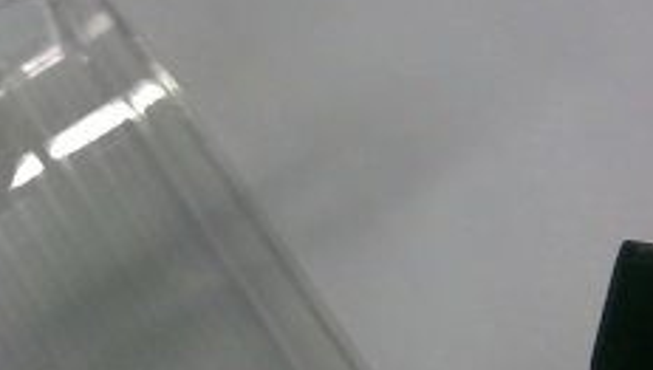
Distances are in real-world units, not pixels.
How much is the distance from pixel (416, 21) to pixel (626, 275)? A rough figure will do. about 161 millimeters
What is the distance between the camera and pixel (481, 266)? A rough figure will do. about 220 millimeters
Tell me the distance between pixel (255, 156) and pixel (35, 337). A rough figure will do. about 95 millimeters
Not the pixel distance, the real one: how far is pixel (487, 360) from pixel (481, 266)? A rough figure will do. about 32 millimeters
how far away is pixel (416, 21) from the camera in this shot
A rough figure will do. about 232 millimeters
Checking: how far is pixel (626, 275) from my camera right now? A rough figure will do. about 87 millimeters
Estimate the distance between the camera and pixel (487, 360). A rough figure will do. about 214 millimeters
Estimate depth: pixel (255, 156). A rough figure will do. about 212 millimeters
